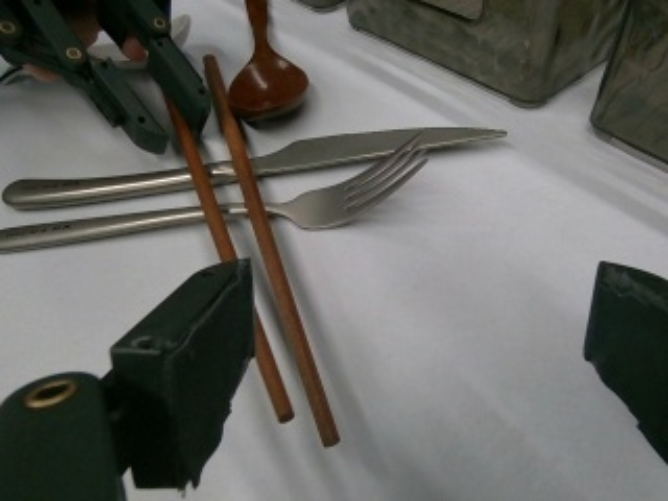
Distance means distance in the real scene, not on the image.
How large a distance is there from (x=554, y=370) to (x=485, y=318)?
26mm

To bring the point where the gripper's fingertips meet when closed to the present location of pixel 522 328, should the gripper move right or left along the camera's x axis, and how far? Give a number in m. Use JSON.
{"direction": "right", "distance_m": 0.041}

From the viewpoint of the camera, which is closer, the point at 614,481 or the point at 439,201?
the point at 614,481

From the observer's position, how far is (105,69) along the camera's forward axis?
20.2 cm

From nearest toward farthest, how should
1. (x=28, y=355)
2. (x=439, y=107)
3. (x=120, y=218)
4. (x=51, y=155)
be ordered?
(x=28, y=355) < (x=120, y=218) < (x=439, y=107) < (x=51, y=155)

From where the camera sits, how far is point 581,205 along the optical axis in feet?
0.547

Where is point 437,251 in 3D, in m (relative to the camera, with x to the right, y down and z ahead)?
(0.039, 0.000, 0.166)

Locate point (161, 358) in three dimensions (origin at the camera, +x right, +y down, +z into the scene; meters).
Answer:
(-0.023, 0.015, 0.064)

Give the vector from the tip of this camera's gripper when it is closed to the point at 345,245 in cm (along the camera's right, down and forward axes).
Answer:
(-1.4, -0.9, 6.4)

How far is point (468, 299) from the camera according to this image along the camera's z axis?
15.1 cm

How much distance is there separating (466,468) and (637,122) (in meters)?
0.148

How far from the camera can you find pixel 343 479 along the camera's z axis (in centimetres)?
12.2

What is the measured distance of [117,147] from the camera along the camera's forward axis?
9.61 inches

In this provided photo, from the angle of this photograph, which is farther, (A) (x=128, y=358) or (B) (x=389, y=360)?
(B) (x=389, y=360)

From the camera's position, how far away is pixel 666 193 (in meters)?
0.163

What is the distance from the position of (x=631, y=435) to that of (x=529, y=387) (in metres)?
0.028

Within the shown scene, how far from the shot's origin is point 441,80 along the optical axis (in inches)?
9.30

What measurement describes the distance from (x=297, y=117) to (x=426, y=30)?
0.271ft

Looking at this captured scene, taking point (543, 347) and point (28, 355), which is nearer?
point (543, 347)

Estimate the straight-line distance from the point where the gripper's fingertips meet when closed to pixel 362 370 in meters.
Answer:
0.044

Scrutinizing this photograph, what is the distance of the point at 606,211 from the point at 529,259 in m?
0.039

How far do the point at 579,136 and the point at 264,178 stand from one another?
0.464ft

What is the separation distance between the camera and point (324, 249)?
0.576 ft

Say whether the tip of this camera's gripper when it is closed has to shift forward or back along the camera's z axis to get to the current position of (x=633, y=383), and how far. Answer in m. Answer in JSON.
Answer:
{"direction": "back", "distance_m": 0.035}

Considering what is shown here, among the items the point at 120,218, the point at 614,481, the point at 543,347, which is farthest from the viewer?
the point at 120,218

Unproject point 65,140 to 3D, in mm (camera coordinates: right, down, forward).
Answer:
(-143, -59, 257)

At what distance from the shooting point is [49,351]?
167 millimetres
